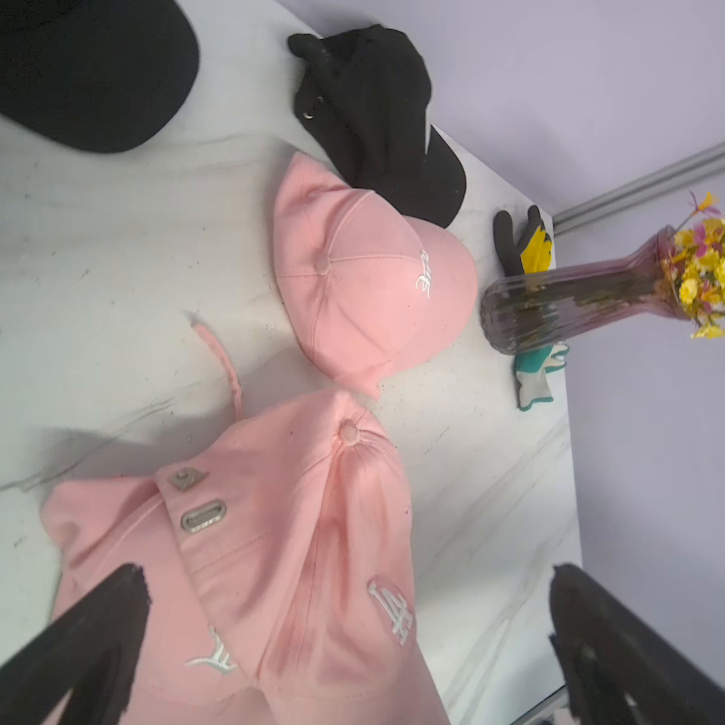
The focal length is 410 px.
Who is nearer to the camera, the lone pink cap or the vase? the lone pink cap
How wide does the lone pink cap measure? 0.153 m
